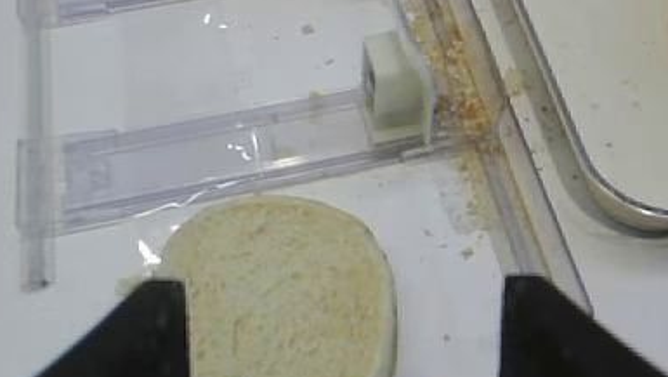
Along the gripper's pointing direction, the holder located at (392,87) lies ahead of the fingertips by 0.18 m.
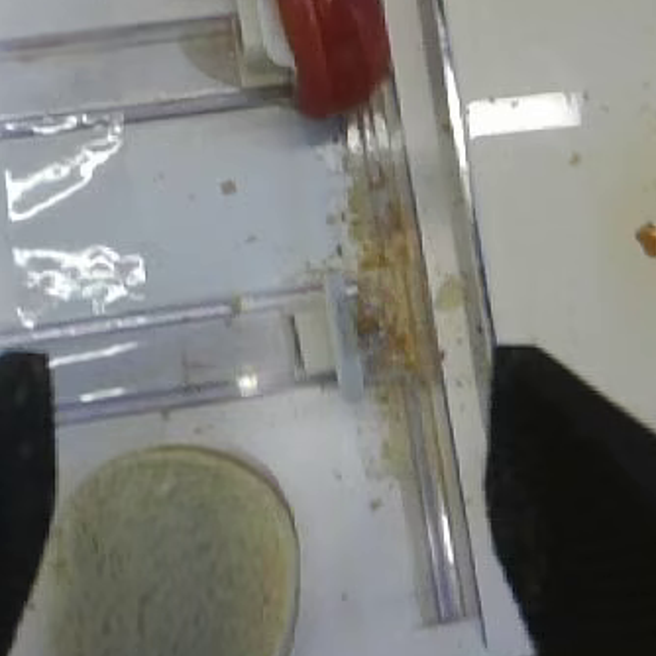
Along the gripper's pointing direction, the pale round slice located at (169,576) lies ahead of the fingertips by 0.15 m.
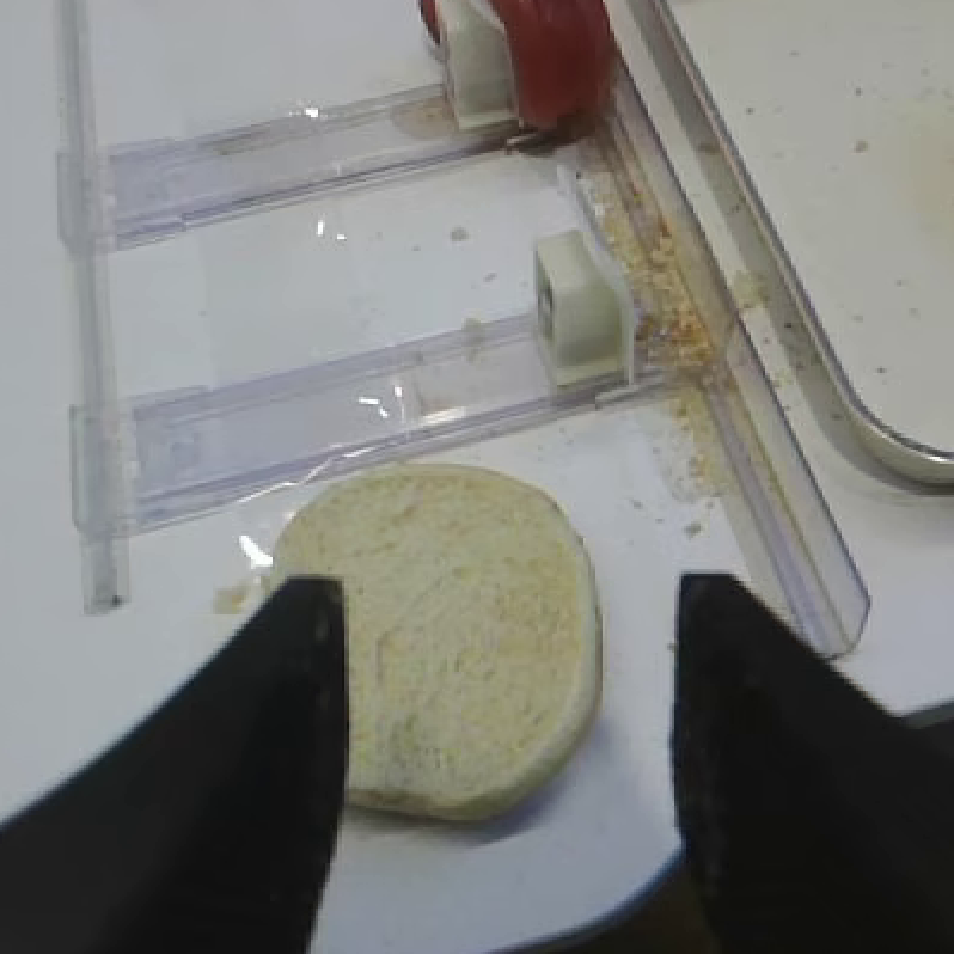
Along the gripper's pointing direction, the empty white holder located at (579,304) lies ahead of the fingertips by 0.18 m.
